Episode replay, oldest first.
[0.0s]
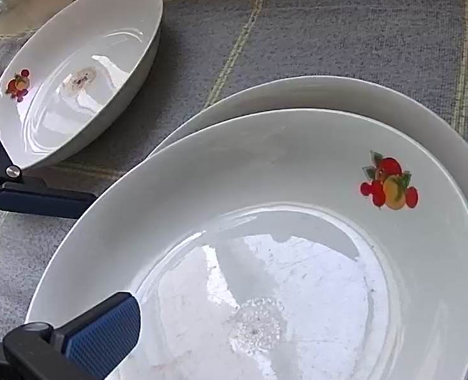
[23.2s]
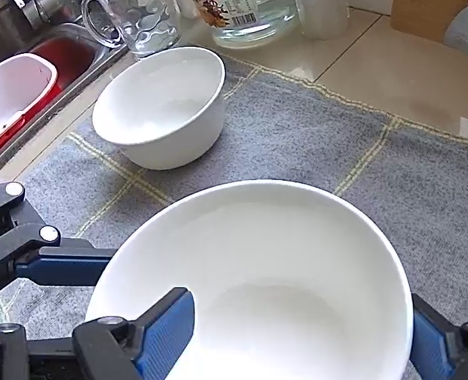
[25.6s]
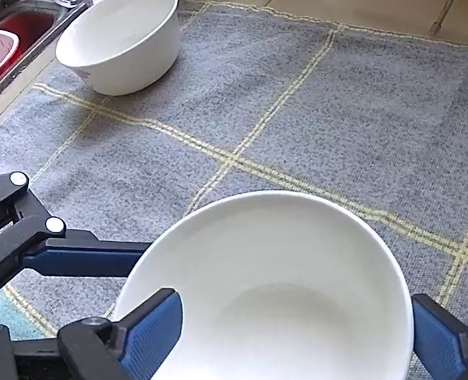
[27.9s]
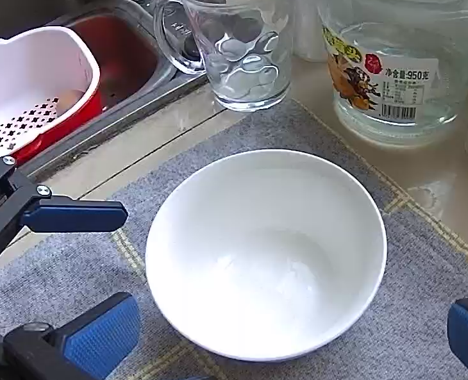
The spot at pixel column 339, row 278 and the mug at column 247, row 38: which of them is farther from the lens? The mug at column 247, row 38
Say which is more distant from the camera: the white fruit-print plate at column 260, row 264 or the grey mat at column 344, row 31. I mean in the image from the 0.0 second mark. The grey mat
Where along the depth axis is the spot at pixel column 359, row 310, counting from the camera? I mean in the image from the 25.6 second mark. 0.141 m
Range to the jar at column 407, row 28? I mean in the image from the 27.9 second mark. 0.241 m
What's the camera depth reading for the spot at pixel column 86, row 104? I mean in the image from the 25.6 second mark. 0.392 m
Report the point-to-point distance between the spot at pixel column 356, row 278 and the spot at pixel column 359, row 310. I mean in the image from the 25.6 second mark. 0.010 m
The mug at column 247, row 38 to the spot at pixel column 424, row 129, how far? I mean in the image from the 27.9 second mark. 0.129 m
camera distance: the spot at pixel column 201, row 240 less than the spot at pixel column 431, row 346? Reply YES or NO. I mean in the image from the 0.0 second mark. NO
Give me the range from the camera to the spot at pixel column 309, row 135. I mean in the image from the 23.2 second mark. 0.346 m
